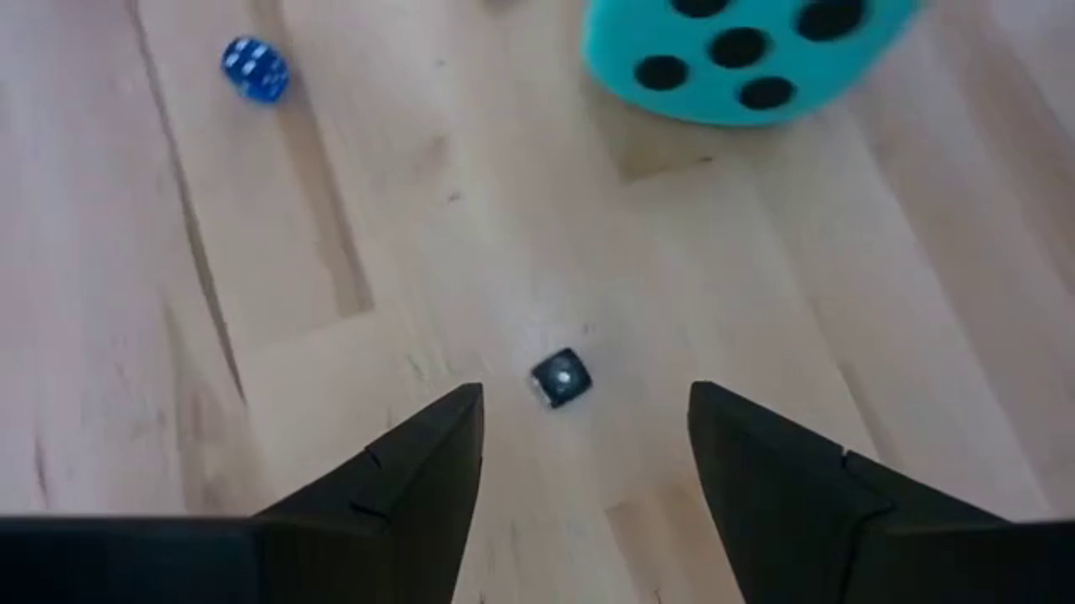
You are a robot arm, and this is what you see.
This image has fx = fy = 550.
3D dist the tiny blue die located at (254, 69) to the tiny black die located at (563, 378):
14 centimetres.
